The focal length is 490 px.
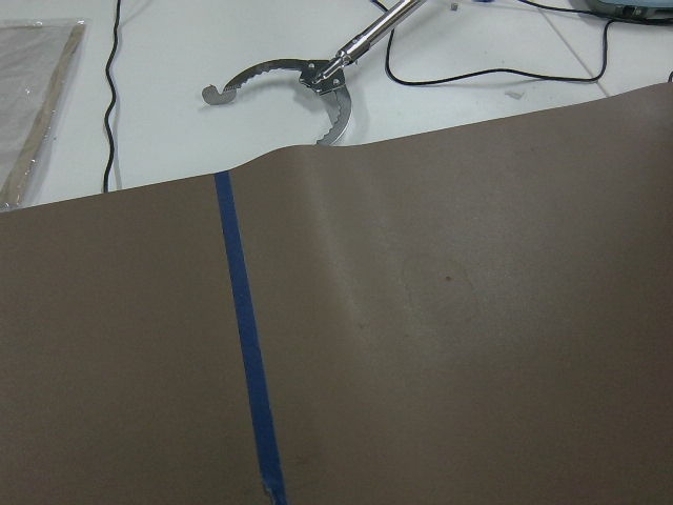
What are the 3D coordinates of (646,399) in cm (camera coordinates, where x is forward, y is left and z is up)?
(25.5, -16.2, -7.5)

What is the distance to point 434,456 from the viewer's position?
0.241 metres

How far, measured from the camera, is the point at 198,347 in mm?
270

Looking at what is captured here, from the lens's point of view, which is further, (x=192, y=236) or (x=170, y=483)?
(x=192, y=236)

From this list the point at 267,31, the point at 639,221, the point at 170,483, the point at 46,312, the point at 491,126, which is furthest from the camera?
the point at 267,31

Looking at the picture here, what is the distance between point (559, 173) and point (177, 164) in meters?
0.341

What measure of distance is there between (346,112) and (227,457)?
1.159ft

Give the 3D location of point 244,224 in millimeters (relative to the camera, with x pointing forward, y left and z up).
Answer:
(313, 59, 20)

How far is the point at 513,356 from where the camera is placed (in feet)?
0.878

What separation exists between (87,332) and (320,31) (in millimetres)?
457

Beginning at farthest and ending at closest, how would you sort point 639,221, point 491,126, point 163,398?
point 491,126 → point 639,221 → point 163,398

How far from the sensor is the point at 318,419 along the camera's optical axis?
250 mm

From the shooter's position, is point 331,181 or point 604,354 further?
point 331,181

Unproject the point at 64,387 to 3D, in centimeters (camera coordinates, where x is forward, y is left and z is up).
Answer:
(25.9, 14.5, -7.0)

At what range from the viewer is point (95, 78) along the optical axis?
1.781 ft

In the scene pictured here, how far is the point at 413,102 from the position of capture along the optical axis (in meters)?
0.523

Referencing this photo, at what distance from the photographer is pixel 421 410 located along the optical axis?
0.252m

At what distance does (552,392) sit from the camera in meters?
0.257

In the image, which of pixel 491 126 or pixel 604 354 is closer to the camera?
pixel 604 354

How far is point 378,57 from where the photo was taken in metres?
0.562

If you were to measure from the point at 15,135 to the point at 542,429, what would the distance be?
529 millimetres

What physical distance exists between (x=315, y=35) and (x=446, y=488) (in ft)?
1.696

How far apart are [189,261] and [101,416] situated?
97 mm
